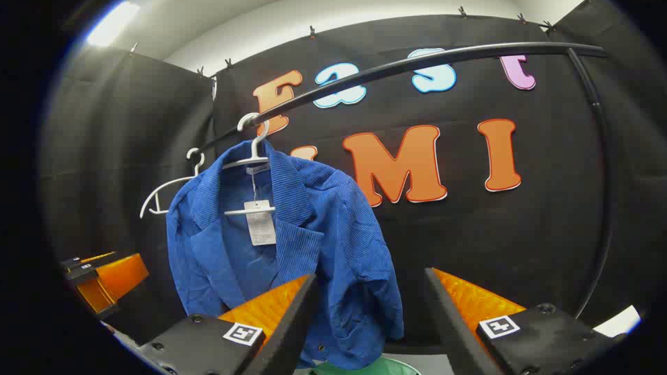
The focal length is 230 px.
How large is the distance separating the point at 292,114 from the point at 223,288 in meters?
0.82

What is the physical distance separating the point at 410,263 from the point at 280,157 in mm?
707

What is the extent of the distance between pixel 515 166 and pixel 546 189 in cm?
19.7

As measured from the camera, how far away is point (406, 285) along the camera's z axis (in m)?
0.82

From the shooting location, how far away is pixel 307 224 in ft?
1.24

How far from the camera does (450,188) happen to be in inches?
28.90

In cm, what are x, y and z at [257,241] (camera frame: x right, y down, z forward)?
(-14.8, 11.7, 40.2)

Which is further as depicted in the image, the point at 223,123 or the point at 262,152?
the point at 223,123

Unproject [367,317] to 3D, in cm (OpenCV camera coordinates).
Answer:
(7.3, 37.4, 46.9)

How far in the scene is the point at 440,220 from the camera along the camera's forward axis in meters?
0.75

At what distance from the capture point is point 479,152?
0.69m

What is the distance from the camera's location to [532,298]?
1.960 feet

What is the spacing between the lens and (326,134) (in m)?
0.88

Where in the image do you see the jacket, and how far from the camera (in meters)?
(279,257), 0.365 meters

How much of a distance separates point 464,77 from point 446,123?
0.852 ft

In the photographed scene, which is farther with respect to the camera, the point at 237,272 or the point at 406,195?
the point at 406,195

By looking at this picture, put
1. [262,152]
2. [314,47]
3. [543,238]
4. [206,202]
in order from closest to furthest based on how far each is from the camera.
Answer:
[206,202], [262,152], [543,238], [314,47]

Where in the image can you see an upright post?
[606, 190]

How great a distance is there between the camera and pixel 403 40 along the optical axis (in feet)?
2.52
